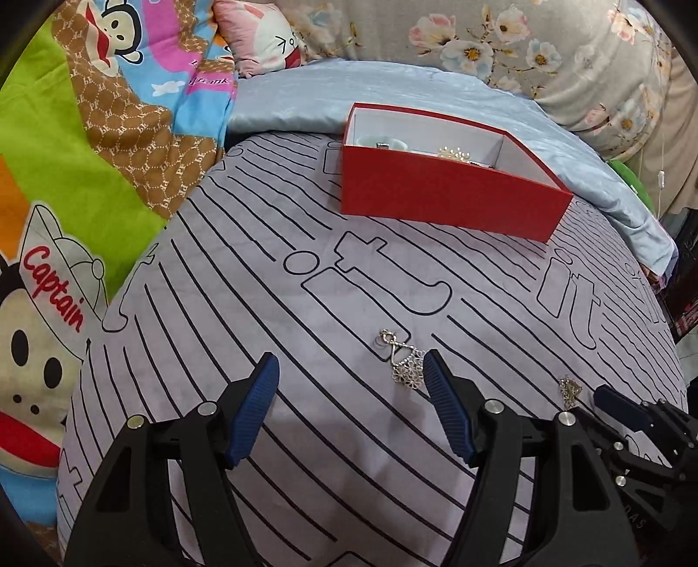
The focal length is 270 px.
Depth reading at point (508, 345) (cm)? A rough figure will do. Number only. 16
Does point (323, 194) or point (405, 347) sit farther from the camera? point (323, 194)
Tell me: point (202, 155) or point (491, 273), which is nearer the camera? point (491, 273)
Depth estimate for point (241, 326), please. Answer in cm. A rough figure will do. Number only. 16
Distance of point (190, 332) from the lens (cm)? A rough figure will do. Number only. 15
